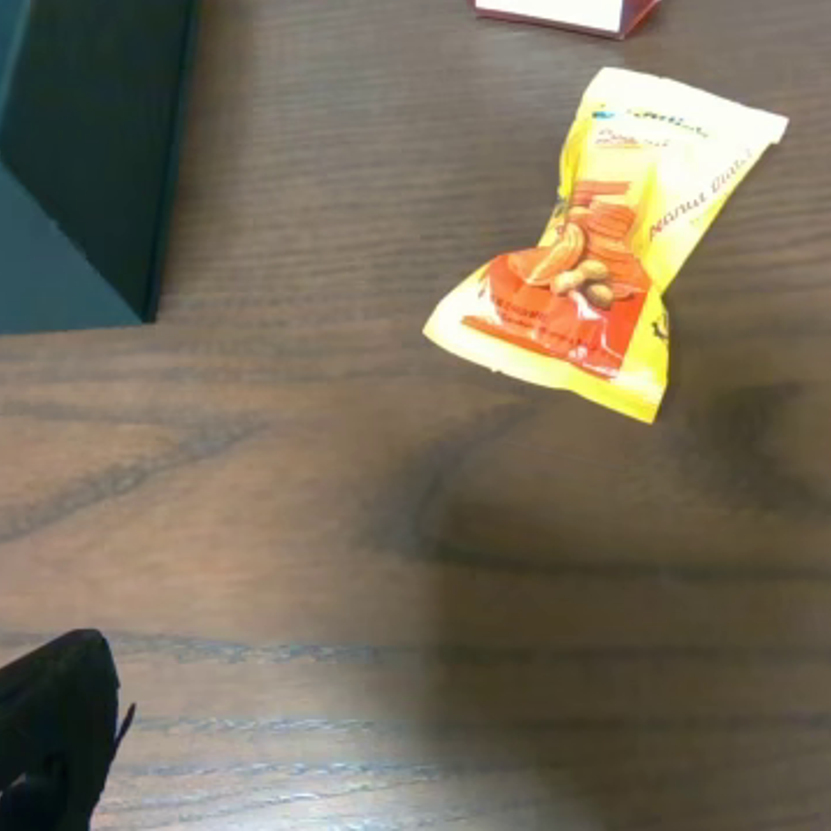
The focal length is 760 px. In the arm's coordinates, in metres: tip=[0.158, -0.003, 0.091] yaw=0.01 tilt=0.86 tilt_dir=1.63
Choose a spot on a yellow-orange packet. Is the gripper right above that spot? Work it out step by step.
Yellow-orange packet: at (555, 312)
Going straight down, the gripper lands at: (489, 718)
Offset right in the image ≈ 0.018 m
Offset up in the image ≈ 0.097 m
Image right, in the arm's axes = (cos(yaw), sin(yaw)) = (cos(0.01), sin(0.01)) = (1.000, 0.010)
Image up, in the arm's axes = (-sin(yaw), cos(yaw)) = (-0.010, 1.000)
Move = offset right × image right + offset up × image up = 0.018 × (1.000, 0.010) + 0.097 × (-0.010, 1.000) = (0.017, 0.097) m
Goal = tip + move = (0.158, -0.003) + (0.017, 0.097) = (0.175, 0.094) m
Distance to move = √(0.017² + 0.097²) = 0.098 m
Lined up (within 0.02 m)? 0.098 ≥ 0.02, so no
